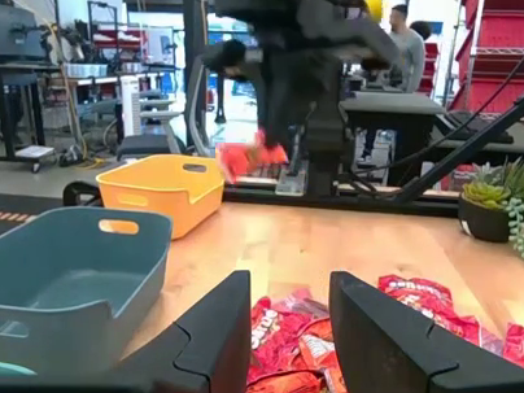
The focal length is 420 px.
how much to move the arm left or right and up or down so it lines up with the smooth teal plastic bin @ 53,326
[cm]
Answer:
left 15.0 cm / down 11.2 cm
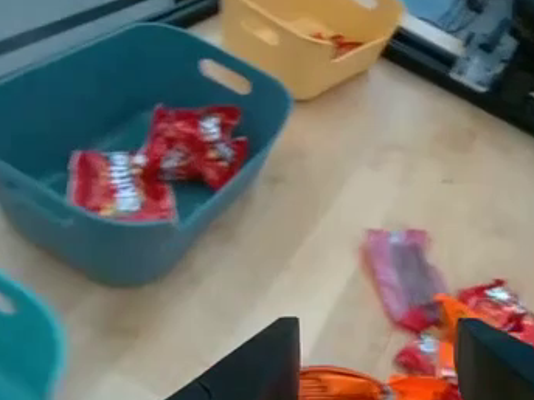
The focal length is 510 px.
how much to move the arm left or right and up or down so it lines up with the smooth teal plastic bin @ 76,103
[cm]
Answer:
left 20.2 cm / up 3.6 cm
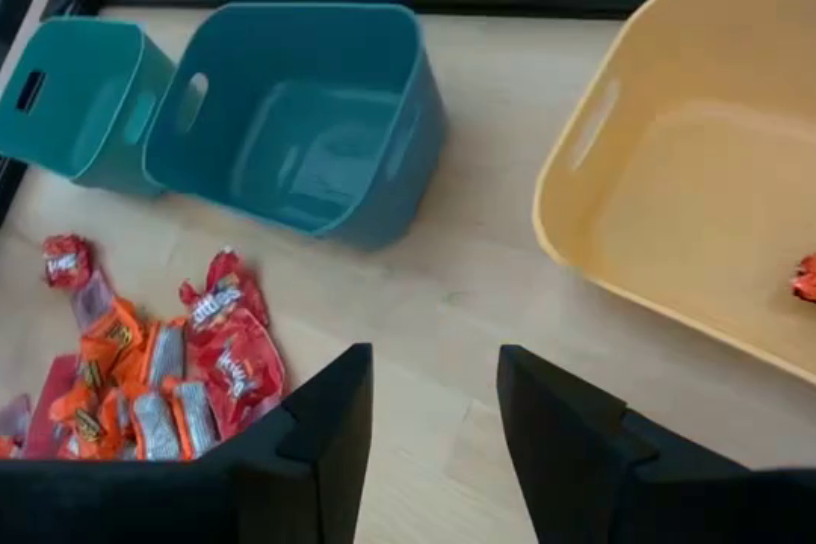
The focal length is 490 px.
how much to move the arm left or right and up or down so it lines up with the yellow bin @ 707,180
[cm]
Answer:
right 15.6 cm / up 1.2 cm
